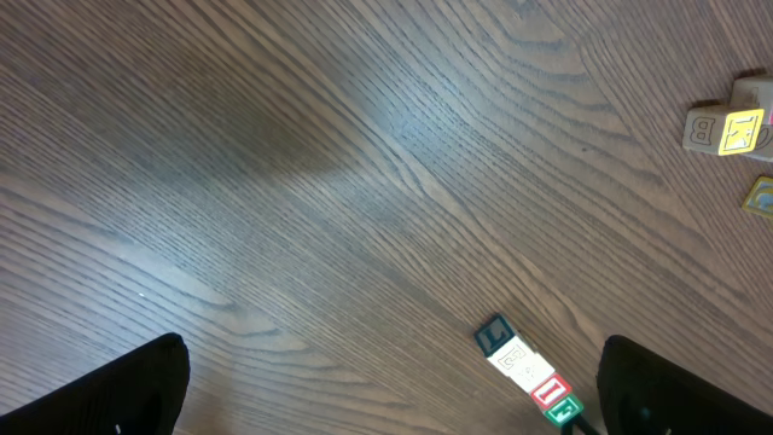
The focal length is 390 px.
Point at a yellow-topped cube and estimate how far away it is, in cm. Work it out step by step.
Pixel: (722, 127)
Edges: (720, 155), (725, 107)
Span in pixels = sqrt((725 - 720)^2 + (155 - 107)^2) = 48 px
True span ≈ 3.3 cm
Depth = focal length * true span / span in pixels = 390 * 3.3 / 48 = 26.8 cm
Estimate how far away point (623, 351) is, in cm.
8.2
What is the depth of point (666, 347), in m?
0.384
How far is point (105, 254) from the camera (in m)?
0.251
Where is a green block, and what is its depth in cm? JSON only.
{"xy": [568, 409], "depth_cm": 34.5}
